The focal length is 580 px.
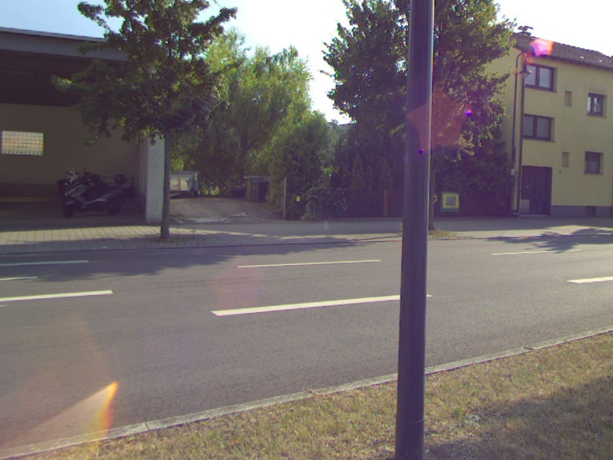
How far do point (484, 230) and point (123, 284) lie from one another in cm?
1277

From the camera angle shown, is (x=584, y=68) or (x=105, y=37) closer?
(x=105, y=37)

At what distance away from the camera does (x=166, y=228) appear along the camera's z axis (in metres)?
15.8

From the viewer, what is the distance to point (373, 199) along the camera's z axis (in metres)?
21.9

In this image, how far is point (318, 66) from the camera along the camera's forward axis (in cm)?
1923

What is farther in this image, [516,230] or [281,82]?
[281,82]

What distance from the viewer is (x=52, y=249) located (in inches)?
481

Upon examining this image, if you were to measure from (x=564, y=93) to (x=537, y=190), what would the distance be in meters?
4.64

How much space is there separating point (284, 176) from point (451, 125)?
7.82m

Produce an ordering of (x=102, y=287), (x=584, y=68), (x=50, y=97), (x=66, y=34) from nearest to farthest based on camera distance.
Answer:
1. (x=102, y=287)
2. (x=66, y=34)
3. (x=584, y=68)
4. (x=50, y=97)

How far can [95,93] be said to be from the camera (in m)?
13.9

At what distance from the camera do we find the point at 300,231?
645 inches

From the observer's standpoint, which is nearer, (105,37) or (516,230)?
(105,37)

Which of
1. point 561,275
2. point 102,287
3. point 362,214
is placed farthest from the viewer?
point 362,214

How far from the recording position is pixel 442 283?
8413 mm

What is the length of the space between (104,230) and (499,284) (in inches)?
413

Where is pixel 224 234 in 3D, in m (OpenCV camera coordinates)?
(-2.06, 0.10, 15.14)

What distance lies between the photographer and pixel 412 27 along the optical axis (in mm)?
2569

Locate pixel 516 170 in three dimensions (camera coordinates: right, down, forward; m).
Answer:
(9.32, -2.52, 24.54)

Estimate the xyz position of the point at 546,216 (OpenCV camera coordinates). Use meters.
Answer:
(10.17, -0.52, 23.55)

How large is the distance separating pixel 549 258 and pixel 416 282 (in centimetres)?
431

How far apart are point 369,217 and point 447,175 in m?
4.65

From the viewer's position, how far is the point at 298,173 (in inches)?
931
